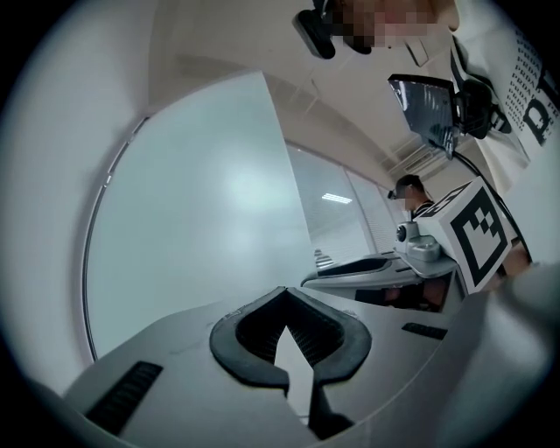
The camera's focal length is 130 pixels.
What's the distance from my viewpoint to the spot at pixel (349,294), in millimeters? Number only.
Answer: 99
